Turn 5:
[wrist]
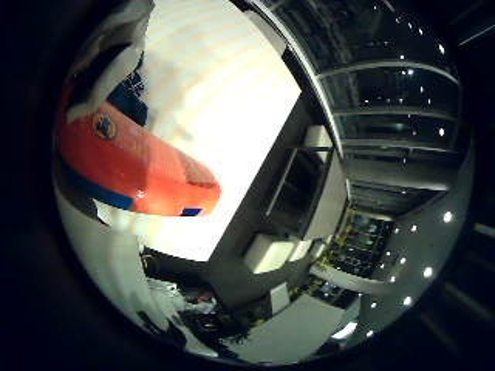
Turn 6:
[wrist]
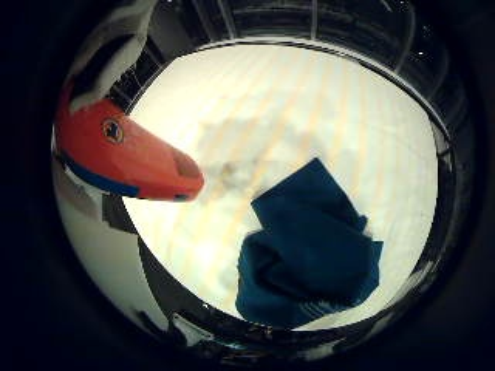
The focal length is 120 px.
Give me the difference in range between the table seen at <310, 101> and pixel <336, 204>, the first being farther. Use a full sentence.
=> The range offset of the table seen at <310, 101> beyond pixel <336, 204> is 122 mm.
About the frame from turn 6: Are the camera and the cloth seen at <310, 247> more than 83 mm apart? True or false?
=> true
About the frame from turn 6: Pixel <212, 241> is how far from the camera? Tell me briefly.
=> The camera sees pixel <212, 241> at a depth of 197 mm.
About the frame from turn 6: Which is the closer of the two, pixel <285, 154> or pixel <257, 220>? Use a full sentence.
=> Between pixel <257, 220> and pixel <285, 154>, the nearer to the camera turns out to be pixel <257, 220>.
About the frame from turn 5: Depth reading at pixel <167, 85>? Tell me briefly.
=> Looking through the camera, pixel <167, 85> is about 232 mm away.
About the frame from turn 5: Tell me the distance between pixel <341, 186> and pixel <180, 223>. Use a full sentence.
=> Taking depth into account, pixel <341, 186> and pixel <180, 223> are 1908 mm apart.
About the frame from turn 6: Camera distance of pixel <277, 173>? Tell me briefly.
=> The depth at pixel <277, 173> is 232 mm.
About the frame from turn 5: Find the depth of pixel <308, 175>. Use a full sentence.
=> Judging by eye, pixel <308, 175> is 1966 mm from the camera.
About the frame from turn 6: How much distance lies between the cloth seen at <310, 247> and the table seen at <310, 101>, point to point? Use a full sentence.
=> The cloth seen at <310, 247> and the table seen at <310, 101> sit about 320 mm from each other.
